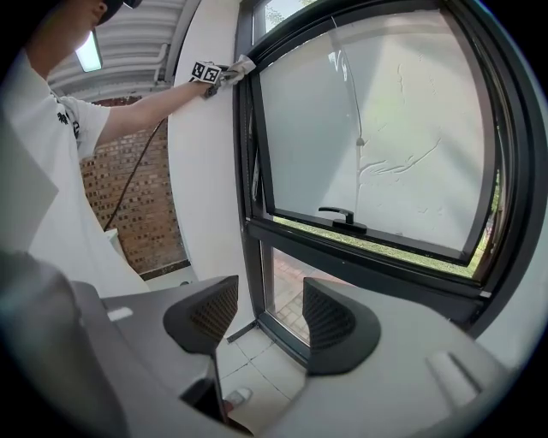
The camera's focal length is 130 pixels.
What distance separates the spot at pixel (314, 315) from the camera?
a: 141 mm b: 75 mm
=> b
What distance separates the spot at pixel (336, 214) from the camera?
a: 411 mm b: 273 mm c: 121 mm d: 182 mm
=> a
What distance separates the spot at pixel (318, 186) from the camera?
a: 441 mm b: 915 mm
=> a
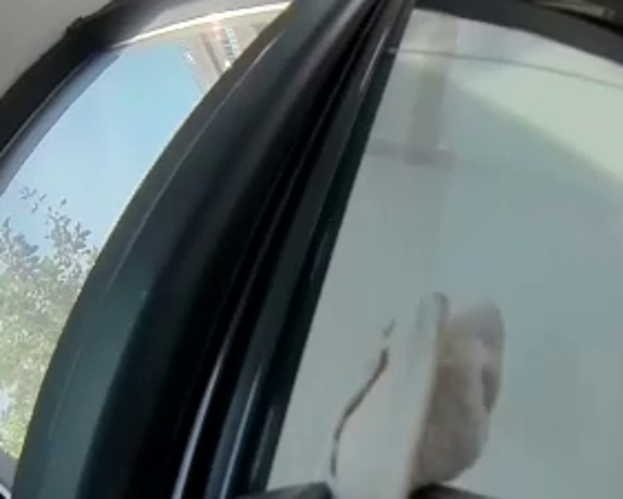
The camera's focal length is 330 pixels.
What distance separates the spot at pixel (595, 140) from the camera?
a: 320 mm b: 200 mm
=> a
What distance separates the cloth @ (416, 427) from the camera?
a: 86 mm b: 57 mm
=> a
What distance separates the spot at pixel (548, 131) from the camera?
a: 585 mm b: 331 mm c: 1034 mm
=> b
